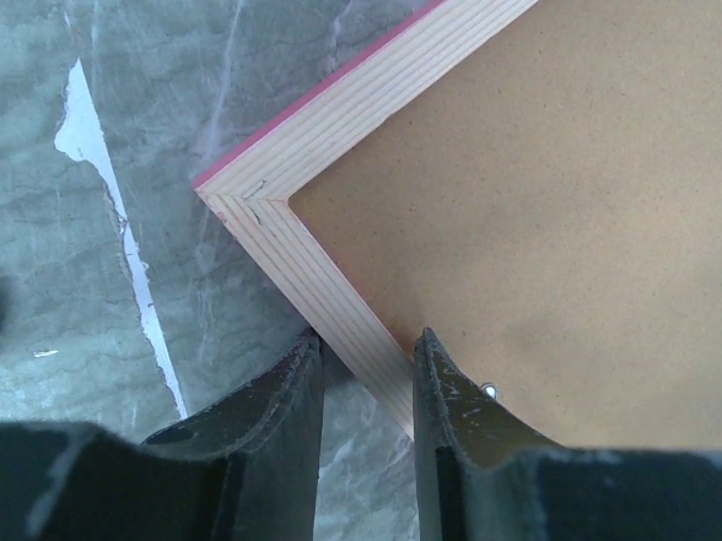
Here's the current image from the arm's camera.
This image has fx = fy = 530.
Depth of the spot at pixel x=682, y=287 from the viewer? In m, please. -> ~0.196 m
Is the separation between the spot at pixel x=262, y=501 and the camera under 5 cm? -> No
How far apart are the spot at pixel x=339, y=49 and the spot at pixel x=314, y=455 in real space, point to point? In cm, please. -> ~10.1 cm
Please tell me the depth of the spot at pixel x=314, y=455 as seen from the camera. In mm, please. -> ~114 mm
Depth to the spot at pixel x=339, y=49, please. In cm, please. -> ~13.9 cm
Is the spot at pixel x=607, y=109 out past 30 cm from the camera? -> No
